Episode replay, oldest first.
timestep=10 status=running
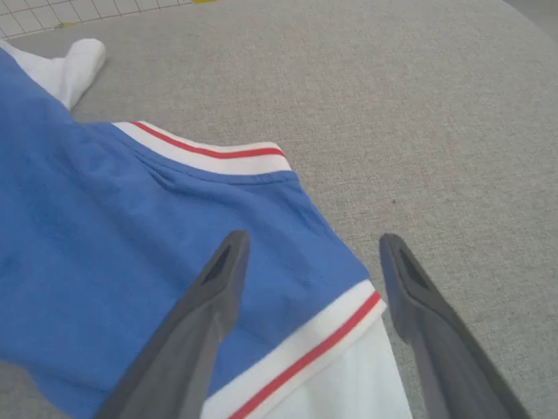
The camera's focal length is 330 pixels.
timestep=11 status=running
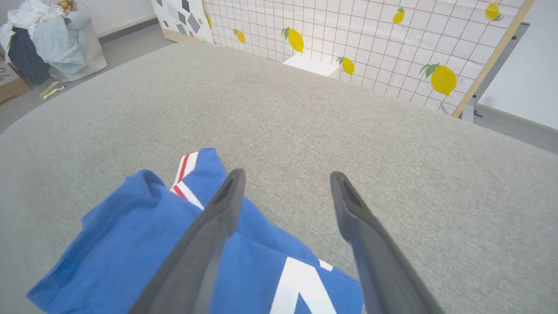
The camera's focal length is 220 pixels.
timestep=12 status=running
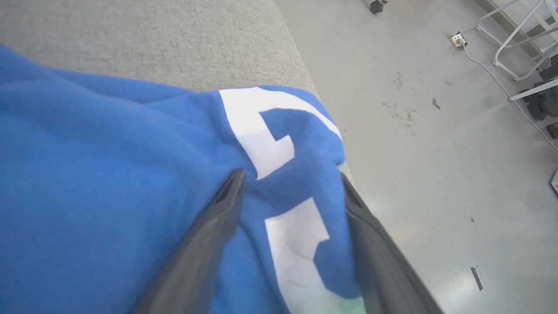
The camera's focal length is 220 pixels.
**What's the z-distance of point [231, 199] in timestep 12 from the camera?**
Somewhere near 8.8 centimeters.

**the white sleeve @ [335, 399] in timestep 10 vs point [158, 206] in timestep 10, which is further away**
Point [158, 206] in timestep 10 is farther.

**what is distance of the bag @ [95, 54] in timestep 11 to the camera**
The depth is 117.4 centimeters.

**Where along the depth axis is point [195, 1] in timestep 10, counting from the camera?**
74.8 centimeters or so.

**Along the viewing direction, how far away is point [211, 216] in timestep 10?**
Approximately 18.3 centimeters.

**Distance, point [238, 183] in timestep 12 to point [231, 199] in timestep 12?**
I'd say 0.9 centimeters.

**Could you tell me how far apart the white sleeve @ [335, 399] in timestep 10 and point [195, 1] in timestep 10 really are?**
About 84.8 centimeters.

